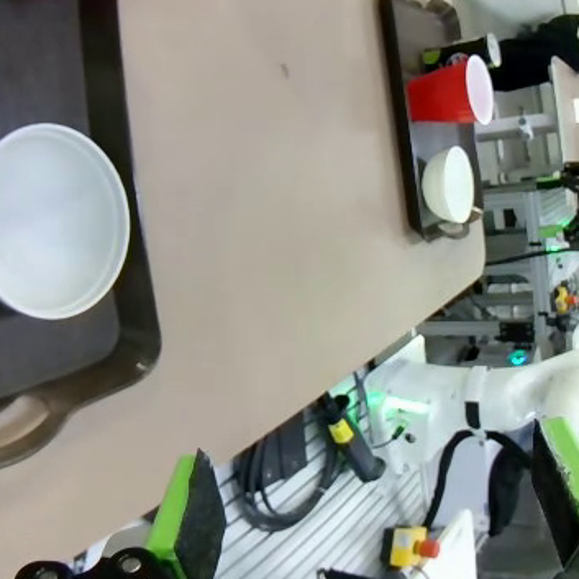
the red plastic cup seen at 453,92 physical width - 3.1 inches
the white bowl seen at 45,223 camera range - 14.2 inches
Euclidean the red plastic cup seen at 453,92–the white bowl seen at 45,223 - 23.5 inches
